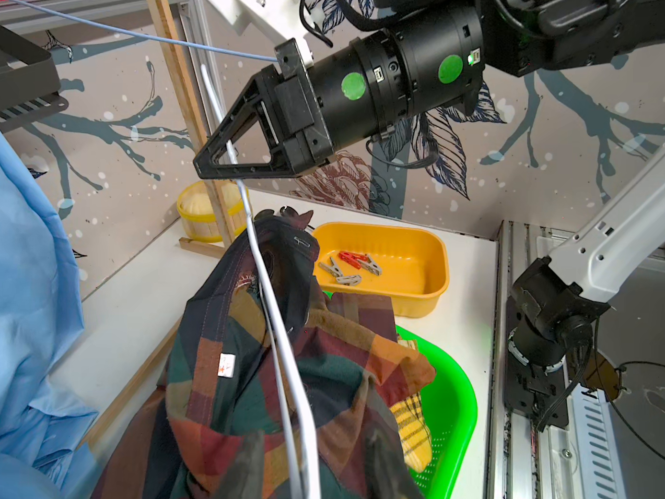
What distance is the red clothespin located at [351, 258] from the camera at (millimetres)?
645

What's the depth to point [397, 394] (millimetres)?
348

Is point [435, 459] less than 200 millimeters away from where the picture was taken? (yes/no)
No

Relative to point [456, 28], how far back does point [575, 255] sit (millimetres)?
197

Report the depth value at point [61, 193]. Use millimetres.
572

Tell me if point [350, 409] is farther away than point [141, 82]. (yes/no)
No

